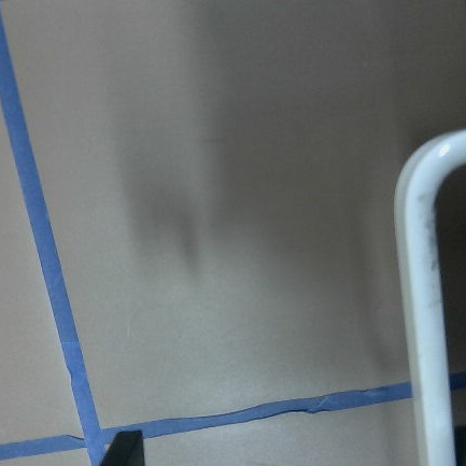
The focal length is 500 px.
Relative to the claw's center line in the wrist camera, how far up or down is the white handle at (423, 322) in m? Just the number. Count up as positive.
0.047
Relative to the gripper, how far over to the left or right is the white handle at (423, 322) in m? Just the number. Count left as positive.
-0.029
